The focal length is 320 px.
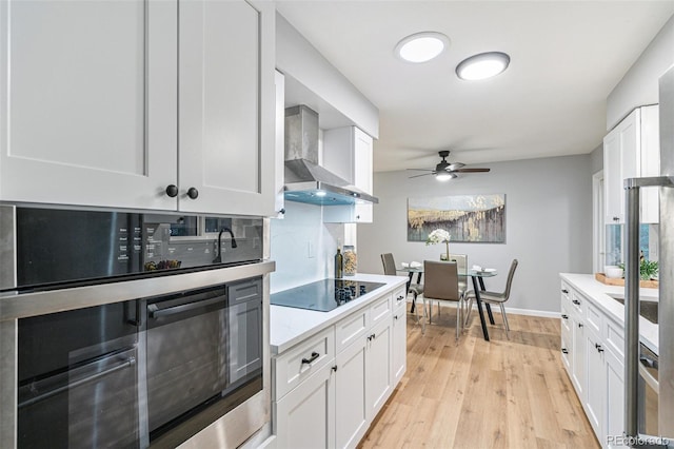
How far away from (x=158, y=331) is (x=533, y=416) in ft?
8.99

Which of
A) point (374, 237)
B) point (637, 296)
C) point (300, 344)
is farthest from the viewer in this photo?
point (374, 237)

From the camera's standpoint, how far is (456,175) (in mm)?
4766

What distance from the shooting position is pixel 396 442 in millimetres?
2117

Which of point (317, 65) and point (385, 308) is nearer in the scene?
point (317, 65)

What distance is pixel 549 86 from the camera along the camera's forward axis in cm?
252

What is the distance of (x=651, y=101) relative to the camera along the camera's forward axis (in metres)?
2.14

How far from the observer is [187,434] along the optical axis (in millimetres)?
861

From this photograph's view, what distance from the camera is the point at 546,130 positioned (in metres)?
3.64

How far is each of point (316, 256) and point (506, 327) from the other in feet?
9.72

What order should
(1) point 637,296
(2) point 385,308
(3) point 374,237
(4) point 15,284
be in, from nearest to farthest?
(4) point 15,284
(1) point 637,296
(2) point 385,308
(3) point 374,237

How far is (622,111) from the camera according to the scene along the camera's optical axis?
2383 mm

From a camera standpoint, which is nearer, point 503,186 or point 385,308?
point 385,308

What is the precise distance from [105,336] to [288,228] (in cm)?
168

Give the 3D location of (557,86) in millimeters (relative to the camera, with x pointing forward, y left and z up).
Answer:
(2520, -1712, 1067)

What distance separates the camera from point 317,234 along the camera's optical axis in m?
2.70

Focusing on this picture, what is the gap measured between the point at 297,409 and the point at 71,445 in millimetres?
876

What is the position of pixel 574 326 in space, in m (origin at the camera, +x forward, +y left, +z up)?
(2.62, -1.92, -0.82)

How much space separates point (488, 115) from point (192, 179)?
3.10 metres

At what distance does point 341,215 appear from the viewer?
2.73 m

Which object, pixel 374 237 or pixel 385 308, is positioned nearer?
pixel 385 308

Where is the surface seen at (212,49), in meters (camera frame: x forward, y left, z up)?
(0.92, 0.35, 0.50)

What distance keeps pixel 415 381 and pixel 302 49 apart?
2.80 meters
